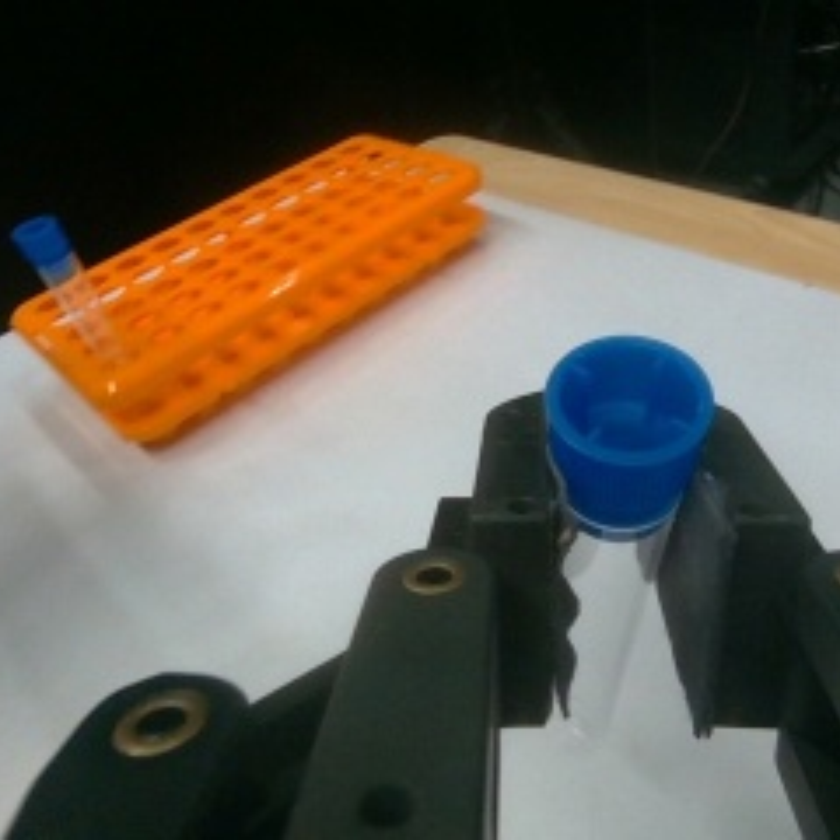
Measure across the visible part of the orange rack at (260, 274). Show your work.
Physical span ≈ 23.7 cm
Edge pixels: (73, 384), (476, 173)
Apparent span = √((476 - 73)² + (384 - 173)²) = 455 px
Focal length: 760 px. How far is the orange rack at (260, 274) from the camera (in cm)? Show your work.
Distance = focal length · physical span / apparent span = 760 · 23.7 / 455 = 39.6 cm
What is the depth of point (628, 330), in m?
0.38
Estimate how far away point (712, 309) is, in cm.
38.5
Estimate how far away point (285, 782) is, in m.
0.06
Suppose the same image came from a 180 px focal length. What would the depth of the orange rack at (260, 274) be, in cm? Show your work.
Distance = focal length · physical span / apparent span = 180 · 23.7 / 455 = 9.4 cm
